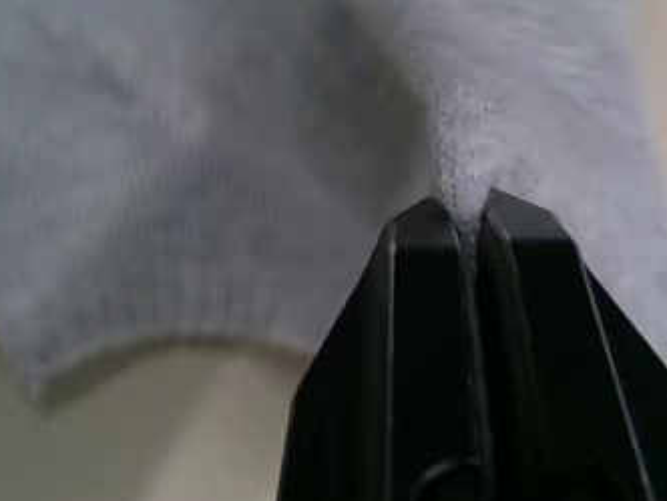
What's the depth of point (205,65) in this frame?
Point (205,65) sits about 158 mm away.
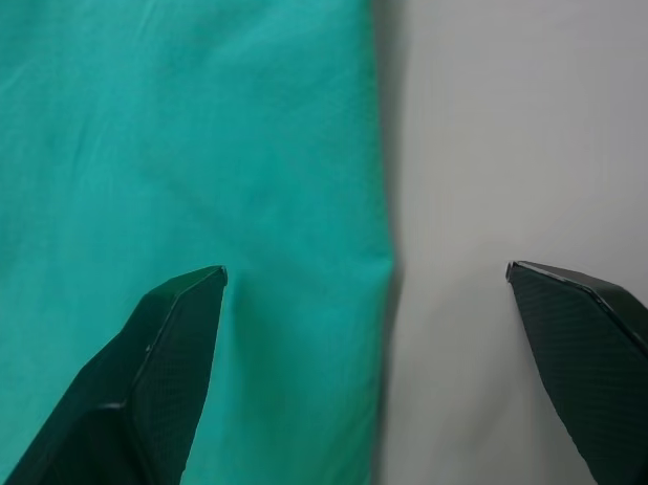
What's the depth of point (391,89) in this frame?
Point (391,89) sits about 102 mm away.
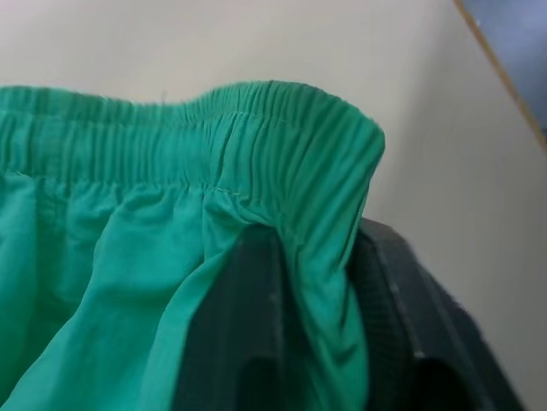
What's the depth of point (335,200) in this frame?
Point (335,200) sits about 77 mm away.
